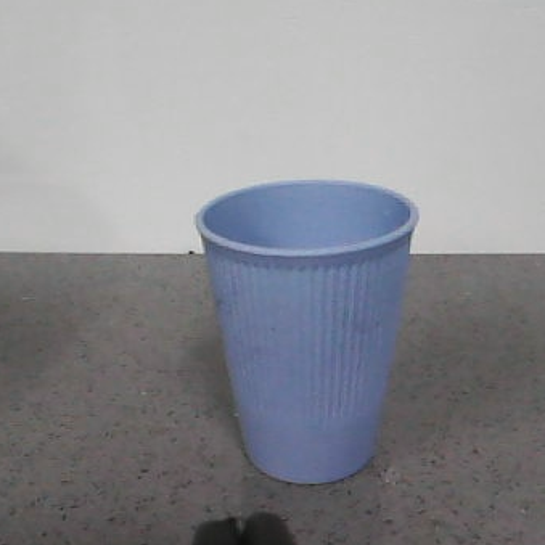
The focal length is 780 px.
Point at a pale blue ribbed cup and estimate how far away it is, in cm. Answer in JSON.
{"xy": [307, 258], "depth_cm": 25.8}
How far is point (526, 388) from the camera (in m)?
0.381
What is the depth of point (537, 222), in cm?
51.2
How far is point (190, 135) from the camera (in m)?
0.512
